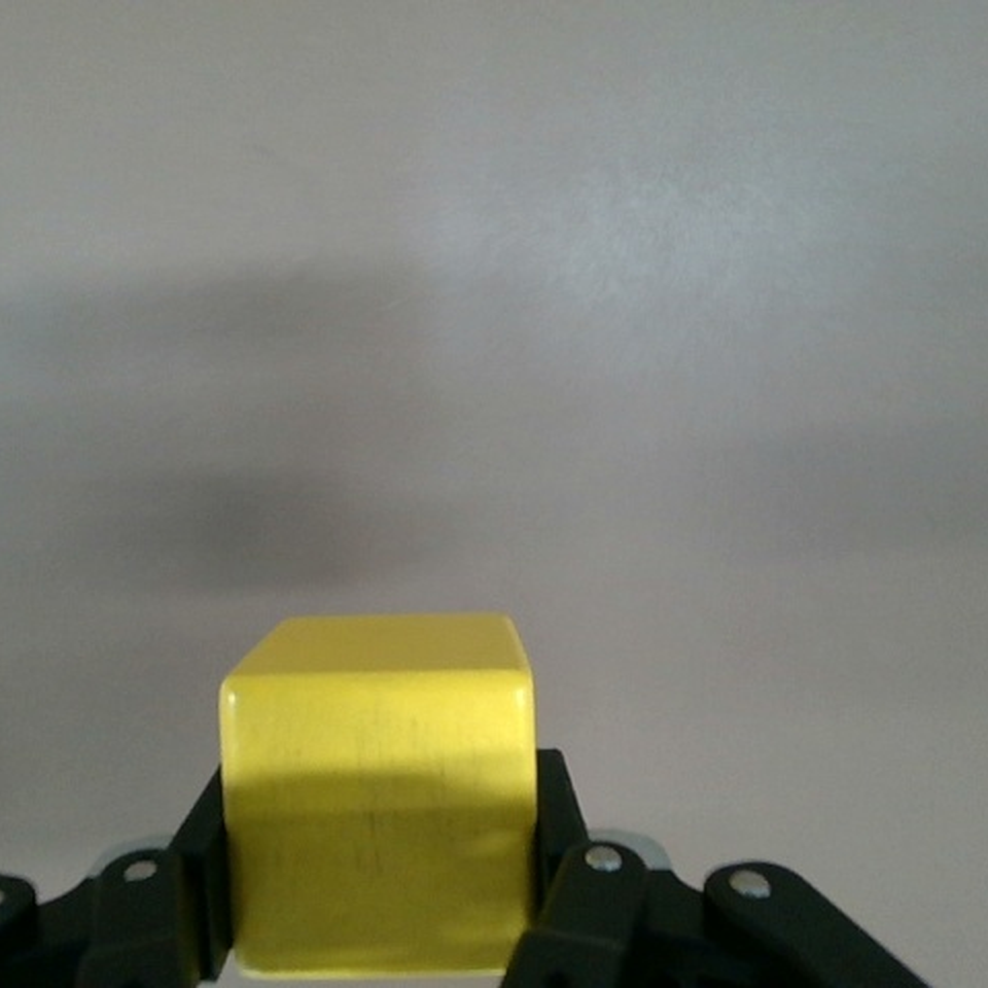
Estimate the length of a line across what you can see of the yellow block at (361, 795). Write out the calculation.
Real size ~ 5.1 cm
Edge pixels: (225, 800), (533, 790)
Size in the image = sqrt((533 - 225)**2 + (800 - 790)**2) = 308 px
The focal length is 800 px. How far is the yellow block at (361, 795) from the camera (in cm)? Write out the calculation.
Depth = focal length * real size / size in the image = 800 * 5.1 / 308 = 13.2 cm
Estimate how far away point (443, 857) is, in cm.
12.9
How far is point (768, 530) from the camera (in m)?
0.366
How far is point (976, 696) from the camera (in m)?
0.385
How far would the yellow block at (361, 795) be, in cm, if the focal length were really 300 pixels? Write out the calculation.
Depth = focal length * real size / size in the image = 300 * 5.1 / 308 = 5.0 cm
